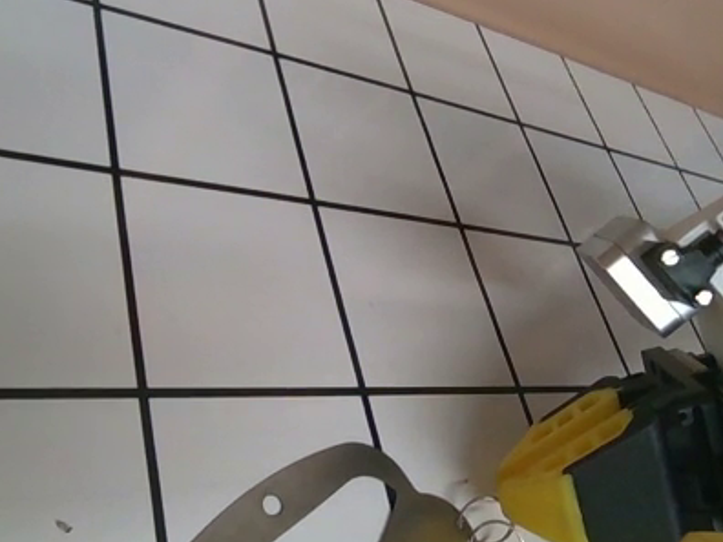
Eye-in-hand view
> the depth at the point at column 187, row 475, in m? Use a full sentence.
From the viewpoint of this photo, the point at column 187, row 475 is 0.247 metres away.
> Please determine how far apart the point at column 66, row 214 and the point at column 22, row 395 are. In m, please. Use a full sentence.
The estimated distance from the point at column 22, row 395 to the point at column 66, row 214 is 0.078 metres.
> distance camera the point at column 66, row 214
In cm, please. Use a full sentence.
The point at column 66, row 214 lies at roughly 27.4 centimetres from the camera.
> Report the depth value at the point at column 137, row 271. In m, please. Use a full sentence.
The point at column 137, row 271 has a depth from the camera of 0.279 metres.
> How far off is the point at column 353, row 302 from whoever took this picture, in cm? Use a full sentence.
The distance between the lens and the point at column 353, row 302 is 33.8 centimetres.
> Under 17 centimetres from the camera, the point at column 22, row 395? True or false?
false
